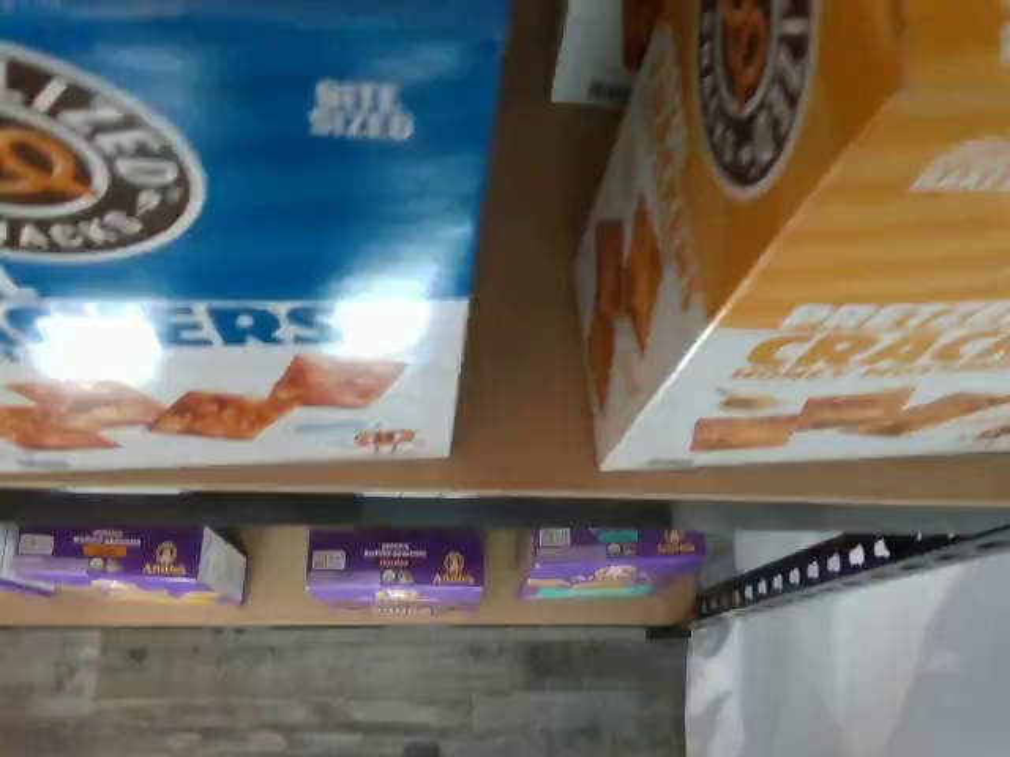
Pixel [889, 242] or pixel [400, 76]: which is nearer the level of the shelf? pixel [889, 242]
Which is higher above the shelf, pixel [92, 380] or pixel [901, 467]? pixel [92, 380]
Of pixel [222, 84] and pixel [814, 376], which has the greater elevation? pixel [222, 84]
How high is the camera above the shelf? ~307 millimeters
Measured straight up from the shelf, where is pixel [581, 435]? ~0 millimeters
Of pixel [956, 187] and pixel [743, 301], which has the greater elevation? pixel [956, 187]
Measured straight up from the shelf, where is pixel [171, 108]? ~194 millimeters
